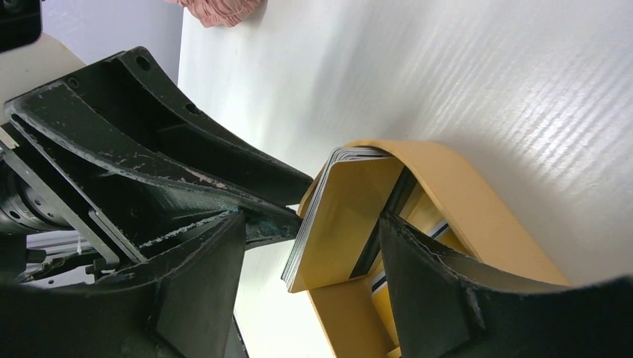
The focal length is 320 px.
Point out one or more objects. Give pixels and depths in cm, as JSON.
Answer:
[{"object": "oval light-wood tray", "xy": [463, 194], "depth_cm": 11.9}, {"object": "credit cards", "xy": [351, 216], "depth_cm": 15.2}]

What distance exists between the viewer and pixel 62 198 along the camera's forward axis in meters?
0.138

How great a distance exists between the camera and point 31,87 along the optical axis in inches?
5.52

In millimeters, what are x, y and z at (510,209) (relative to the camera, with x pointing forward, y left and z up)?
(126, -77, -12)

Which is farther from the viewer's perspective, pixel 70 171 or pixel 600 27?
pixel 70 171

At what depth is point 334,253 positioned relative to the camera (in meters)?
0.164

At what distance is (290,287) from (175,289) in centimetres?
9.9

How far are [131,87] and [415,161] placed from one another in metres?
0.138

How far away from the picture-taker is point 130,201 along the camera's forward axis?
0.149 meters

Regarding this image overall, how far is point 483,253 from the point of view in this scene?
0.338ft

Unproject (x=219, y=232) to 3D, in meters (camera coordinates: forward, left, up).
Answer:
(0.112, 0.033, -0.018)

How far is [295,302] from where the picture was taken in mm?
277

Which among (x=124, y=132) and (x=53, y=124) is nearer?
(x=53, y=124)

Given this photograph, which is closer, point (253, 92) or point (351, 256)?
point (351, 256)

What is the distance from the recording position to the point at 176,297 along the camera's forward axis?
0.074 m

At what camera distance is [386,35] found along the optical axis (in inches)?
6.70

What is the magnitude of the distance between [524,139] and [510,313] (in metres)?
0.093

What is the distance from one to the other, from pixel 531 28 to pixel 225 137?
0.454 ft
